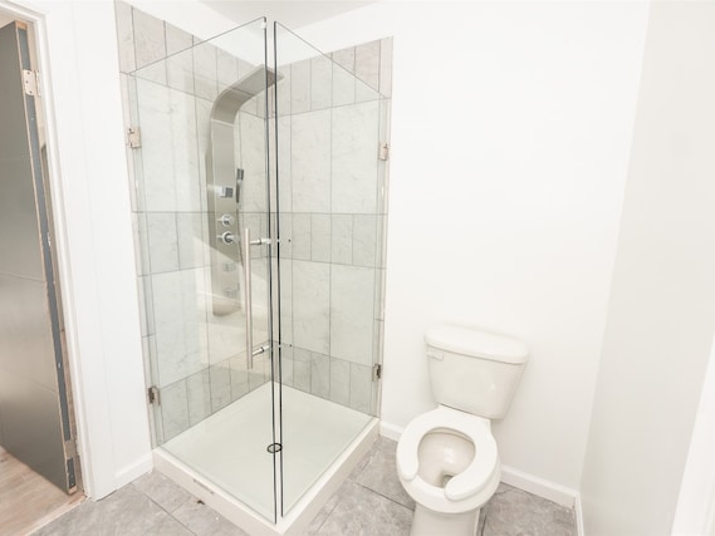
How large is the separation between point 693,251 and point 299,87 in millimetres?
1540

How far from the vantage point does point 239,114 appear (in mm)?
1493

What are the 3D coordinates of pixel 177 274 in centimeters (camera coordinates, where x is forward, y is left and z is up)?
(178, 94, -3)

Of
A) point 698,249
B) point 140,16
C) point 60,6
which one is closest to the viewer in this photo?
point 698,249

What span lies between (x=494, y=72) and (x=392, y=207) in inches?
30.3

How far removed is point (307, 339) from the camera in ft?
6.29

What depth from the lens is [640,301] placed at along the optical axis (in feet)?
3.69

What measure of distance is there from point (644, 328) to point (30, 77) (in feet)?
7.49

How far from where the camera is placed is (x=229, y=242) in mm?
1628

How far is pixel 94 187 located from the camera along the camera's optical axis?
1.44 m

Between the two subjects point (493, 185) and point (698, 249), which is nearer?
point (698, 249)

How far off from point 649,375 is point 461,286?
0.88 meters

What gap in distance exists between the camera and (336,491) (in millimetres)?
1702

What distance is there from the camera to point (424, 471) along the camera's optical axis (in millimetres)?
1538

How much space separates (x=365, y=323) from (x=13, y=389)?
187 centimetres

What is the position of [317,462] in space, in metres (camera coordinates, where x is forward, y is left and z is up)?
(1.71, 0.20, -0.95)

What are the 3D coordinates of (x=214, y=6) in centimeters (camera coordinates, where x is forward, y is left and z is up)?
(185, 78, 141)

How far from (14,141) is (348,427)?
2088 mm

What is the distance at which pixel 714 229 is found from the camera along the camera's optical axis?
0.72 m

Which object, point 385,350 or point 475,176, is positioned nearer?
point 475,176

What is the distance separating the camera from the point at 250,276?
1.46 metres

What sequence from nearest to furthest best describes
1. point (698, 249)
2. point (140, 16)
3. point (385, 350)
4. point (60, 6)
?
point (698, 249)
point (60, 6)
point (140, 16)
point (385, 350)

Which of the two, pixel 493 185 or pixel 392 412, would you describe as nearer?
pixel 493 185
